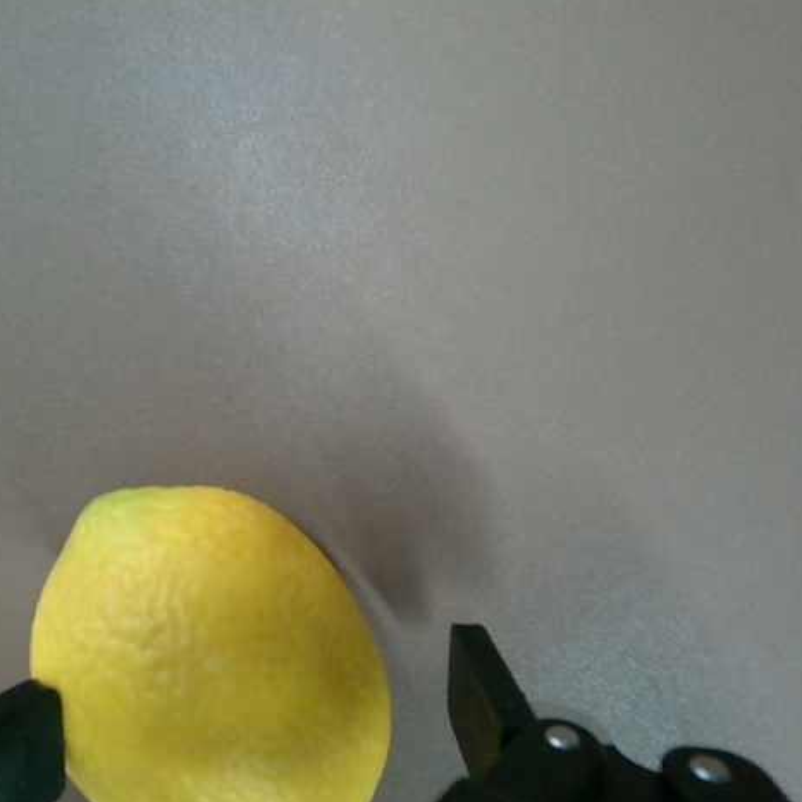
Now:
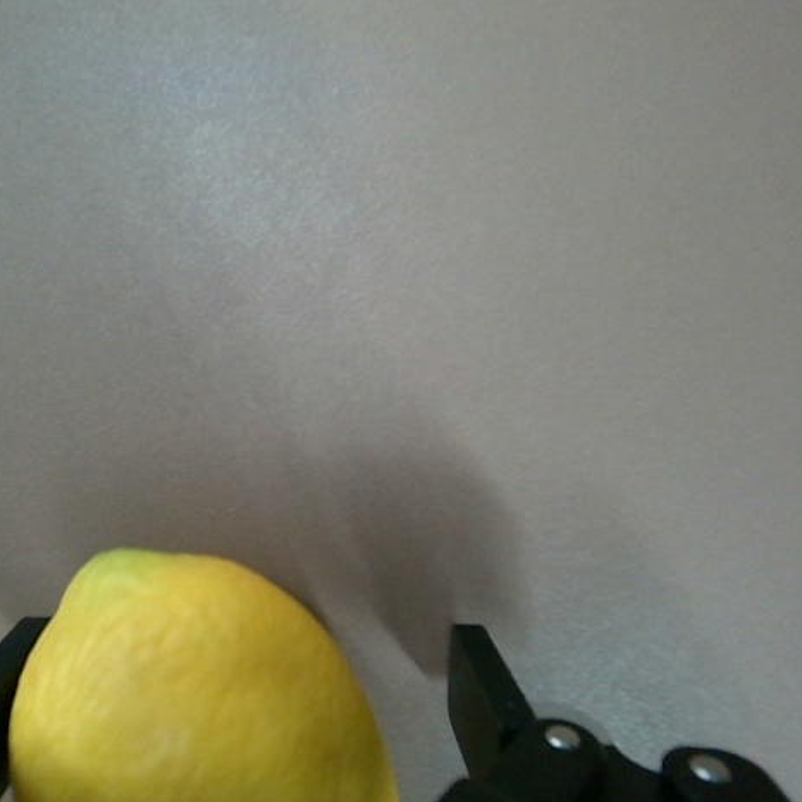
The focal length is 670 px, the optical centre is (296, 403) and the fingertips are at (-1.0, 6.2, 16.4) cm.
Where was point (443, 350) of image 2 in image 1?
[467, 343]
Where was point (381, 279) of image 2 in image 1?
[410, 278]
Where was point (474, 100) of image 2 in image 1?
[498, 113]
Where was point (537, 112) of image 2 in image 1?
[557, 124]
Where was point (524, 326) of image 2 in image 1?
[542, 322]
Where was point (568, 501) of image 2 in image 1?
[580, 483]
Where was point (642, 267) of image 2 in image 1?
[654, 268]
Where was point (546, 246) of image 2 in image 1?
[564, 249]
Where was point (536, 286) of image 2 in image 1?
[554, 285]
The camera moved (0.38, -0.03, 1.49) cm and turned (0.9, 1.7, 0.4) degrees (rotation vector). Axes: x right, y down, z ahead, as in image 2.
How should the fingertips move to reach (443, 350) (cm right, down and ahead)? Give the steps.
In image 1: (467, 343)
Lens distortion: small
Without the rotation = (467, 343) rotated by (-0.9, -1.7, -0.4) degrees = (445, 353)
Disparity in y = 353 - 350 = 3 px, too small to triangulate
Depth by eye: about 14.9 cm
Right of the camera = (x - centre x) * depth / focal length = (443 - 296) * 14.9 / 670 = 3.3 cm
Down from the camera = (y - centre y) * depth / focal length = (350 - 403) * 14.9 / 670 = -1.2 cm
From the fingertips = (right, down, depth) - fingertips = (3.3, -1.2, 14.9) - (-1.0, 6.2, 16.4) = (4.3, -7.4, -1.5) cm
Between the fingers? no
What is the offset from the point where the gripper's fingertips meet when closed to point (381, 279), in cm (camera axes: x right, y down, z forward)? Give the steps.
In image 1: (410, 278)
Lens distortion: small
Without the rotation = (410, 278) rotated by (-0.9, -1.7, -0.4) degrees = (389, 289)
Disparity in y = 289 - 279 = 10 px
Pixels from centre = 289 - 403 = -114 px
Depth = (focal length * move down - pixels from centre * move ahead) / disparity = (670 * (-0.03) - (-114) * 1.49) / 10 = (-20.1 - (-169.86)) / 10 = 149.76 / 10 = 15.0 cm
Right of the camera = (x - centre x) * depth / focal length = (381 - 296) * 15.0 / 670 = 1.9 cm
Down from the camera = (y - centre y) * depth / focal length = (279 - 403) * 15.0 / 670 = -2.8 cm
From the fingertips = (right, down, depth) - fingertips = (1.9, -2.8, 15.0) - (-1.0, 6.2, 16.4) = (2.9, -9.0, -1.4) cm
Between the fingers? no
